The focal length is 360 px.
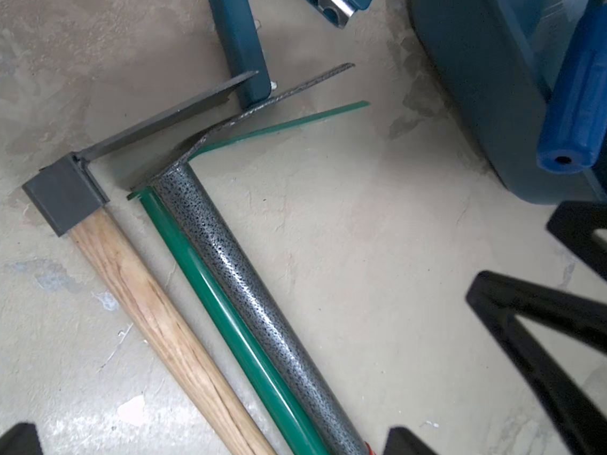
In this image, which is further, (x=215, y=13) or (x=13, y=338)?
(x=215, y=13)

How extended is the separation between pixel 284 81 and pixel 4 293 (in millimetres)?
216

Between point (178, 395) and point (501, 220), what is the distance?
31.4 centimetres

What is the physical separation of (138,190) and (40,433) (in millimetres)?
142

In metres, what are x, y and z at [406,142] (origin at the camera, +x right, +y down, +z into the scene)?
(0.077, -0.062, 0.316)

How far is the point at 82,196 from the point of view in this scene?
15.9 centimetres

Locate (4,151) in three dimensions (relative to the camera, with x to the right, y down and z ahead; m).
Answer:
(-0.161, -0.039, 0.163)

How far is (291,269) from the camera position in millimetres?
259

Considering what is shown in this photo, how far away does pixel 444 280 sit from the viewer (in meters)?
0.34

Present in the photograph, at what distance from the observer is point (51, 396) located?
0.17 metres

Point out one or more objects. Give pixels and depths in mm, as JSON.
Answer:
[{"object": "speckled grey metal small hoe", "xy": [265, 318], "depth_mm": 198}]

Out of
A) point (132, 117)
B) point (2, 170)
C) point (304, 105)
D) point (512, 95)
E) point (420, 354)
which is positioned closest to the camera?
point (2, 170)

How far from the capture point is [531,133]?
310 mm

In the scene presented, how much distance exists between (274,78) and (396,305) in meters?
0.19

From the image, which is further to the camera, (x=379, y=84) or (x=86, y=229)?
(x=379, y=84)

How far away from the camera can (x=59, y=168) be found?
0.504 feet

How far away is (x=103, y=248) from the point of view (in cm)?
16.8

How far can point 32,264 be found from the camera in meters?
0.17
